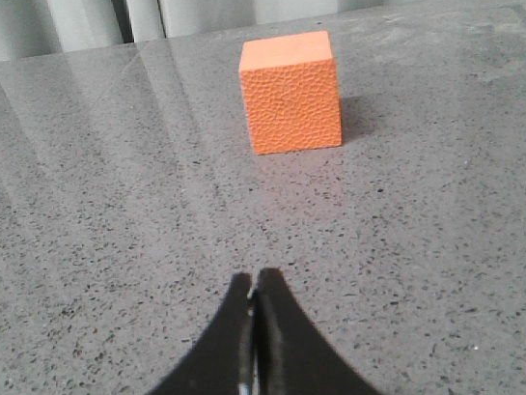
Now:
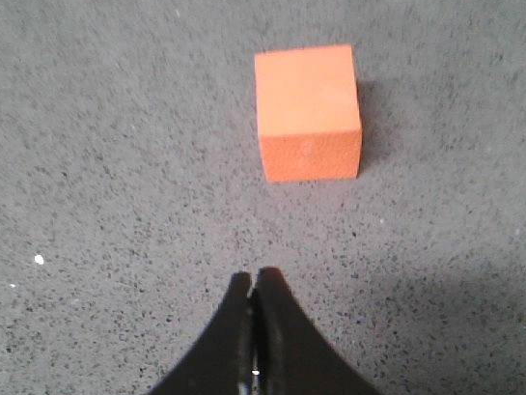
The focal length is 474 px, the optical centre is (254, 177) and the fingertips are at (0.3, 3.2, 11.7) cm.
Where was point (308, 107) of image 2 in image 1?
[286, 56]
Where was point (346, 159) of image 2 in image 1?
[326, 115]
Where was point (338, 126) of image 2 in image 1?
[311, 59]
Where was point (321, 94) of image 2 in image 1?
[298, 49]
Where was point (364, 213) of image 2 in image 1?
[349, 165]
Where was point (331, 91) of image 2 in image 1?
[307, 47]
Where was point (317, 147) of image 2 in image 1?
[295, 89]
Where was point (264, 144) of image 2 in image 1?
[245, 84]
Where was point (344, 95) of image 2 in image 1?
[318, 47]
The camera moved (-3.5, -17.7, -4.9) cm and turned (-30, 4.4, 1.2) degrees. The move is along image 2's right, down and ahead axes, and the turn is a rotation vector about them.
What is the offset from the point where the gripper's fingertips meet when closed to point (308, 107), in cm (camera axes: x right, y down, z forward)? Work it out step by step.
Same point in image 1: (286, 56)
Lens distortion: small
Corrected for the turn = (286, 56) rotated by (30, -4.4, -1.2) degrees = (247, -286)
Disparity in y = -286 - 107 = -393 px
Pixels from centre = -286 - 177 = -463 px
Depth = (focal length · move down - pixels from centre · move ahead) / disparity = (474 · (-17.7) - (-463) · (-4.9)) / (-393) = (-8389.8 - 2268.7) / (-393) = -10658.5 / (-393) = 27.1 cm
Right of the camera = (x - centre x) · depth / focal length = (308 - 254) · 27.1 / 474 = 3.1 cm
Down from the camera = (y - centre y) · depth / focal length = (107 - 177) · 27.1 / 474 = -4.0 cm
Offset = (right, down, depth) - fingertips = (3.1, -4.0, 27.1) - (0.3, 3.2, 11.7) = (2.8, -7.2, 15.4) cm
Between the fingers? no
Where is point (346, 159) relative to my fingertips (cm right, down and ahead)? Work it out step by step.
Same point in image 1: (326, 115)
Lens distortion: small
Corrected for the turn = (326, 115) rotated by (30, -4.4, -1.2) degrees = (297, -185)
Disparity in y = -185 - 159 = -344 px
Pixels from centre = -185 - 177 = -362 px
Depth = (focal length · move down - pixels from centre · move ahead) / disparity = (474 · (-17.7) - (-362) · (-4.9)) / (-344) = (-8389.8 - 1773.8) / (-344) = -10163.6 / (-344) = 29.5 cm
Right of the camera = (x - centre x) · depth / focal length = (346 - 254) · 29.5 / 474 = 5.7 cm
Down from the camera = (y - centre y) · depth / focal length = (159 - 177) · 29.5 / 474 = -1.1 cm
Offset = (right, down, depth) - fingertips = (5.7, -1.1, 29.5) - (0.3, 3.2, 11.7) = (5.4, -4.3, 17.8) cm
Between the fingers? no
